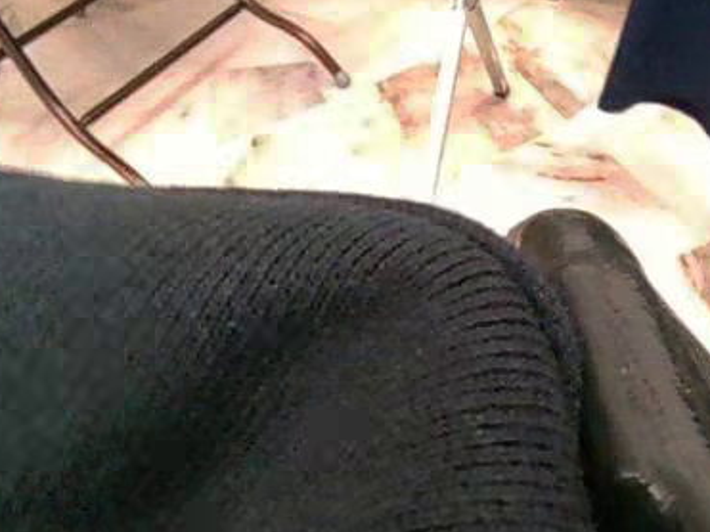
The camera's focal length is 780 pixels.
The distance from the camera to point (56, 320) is 6.8 centimeters.
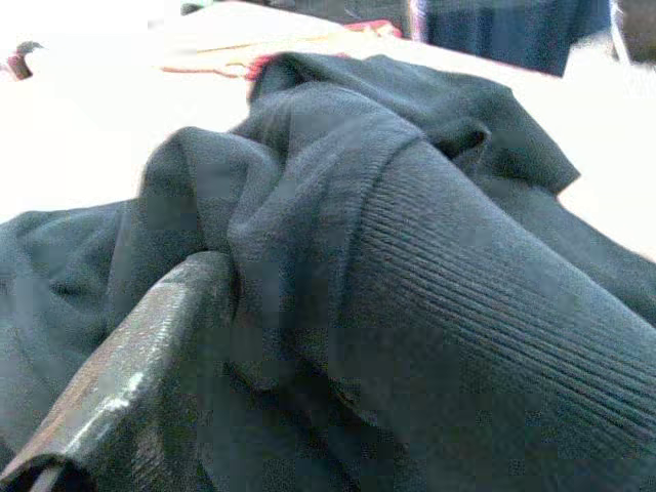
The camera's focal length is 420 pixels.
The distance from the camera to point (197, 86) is 44.6 centimeters.
